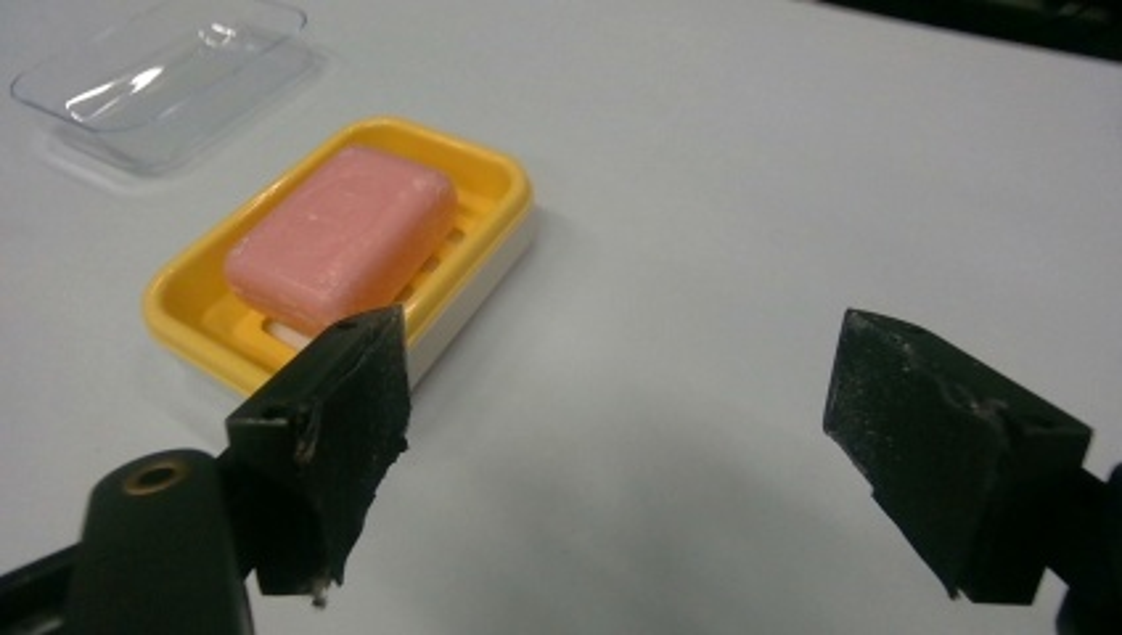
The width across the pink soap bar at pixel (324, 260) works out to 3 inches.
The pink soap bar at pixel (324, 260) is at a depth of 8 inches.
